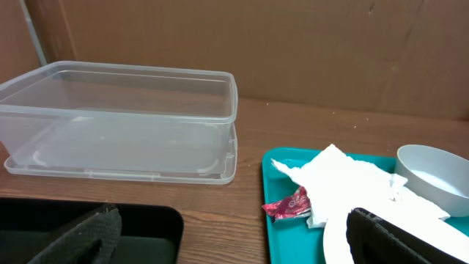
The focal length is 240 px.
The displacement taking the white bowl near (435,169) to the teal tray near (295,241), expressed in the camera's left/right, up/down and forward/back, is 0.254 metres to the left, 0.065 metres down and 0.110 metres back.
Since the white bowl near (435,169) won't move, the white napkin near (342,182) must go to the right in the image to meet it.
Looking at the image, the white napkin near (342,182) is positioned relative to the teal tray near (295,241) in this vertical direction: up.
